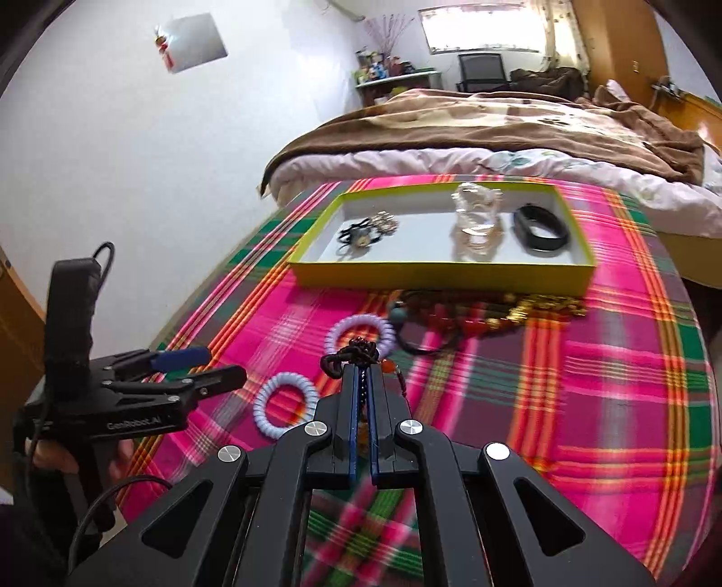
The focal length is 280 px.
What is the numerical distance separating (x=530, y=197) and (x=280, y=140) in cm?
175.7

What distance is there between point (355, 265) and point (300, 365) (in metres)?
0.095

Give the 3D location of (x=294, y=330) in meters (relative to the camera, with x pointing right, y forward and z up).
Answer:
(-0.059, 0.247, -0.024)

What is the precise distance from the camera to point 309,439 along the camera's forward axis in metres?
0.070

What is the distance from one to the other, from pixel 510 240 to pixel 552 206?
0.295ft

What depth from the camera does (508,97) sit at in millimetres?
1224

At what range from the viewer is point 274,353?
0.767 feet

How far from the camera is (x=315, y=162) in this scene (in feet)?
2.501

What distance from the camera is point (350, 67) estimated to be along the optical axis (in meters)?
1.926

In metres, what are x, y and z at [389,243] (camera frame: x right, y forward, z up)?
(0.033, 0.295, 0.065)

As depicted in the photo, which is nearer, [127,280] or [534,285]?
[534,285]

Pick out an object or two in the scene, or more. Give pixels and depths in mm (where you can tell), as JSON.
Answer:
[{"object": "dark braided cord bracelet", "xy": [350, 357]}, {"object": "bed", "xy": [497, 131], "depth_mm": 655}, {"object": "yellow-green tray", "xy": [312, 271], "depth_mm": 261}, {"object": "table", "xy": [609, 384]}]

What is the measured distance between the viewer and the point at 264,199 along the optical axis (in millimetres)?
1569

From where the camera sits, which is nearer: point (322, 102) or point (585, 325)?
point (585, 325)

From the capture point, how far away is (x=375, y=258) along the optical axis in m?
0.282

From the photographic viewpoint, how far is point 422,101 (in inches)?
39.91

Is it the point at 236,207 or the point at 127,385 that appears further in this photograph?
the point at 236,207

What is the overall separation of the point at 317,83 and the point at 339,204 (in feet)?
6.863
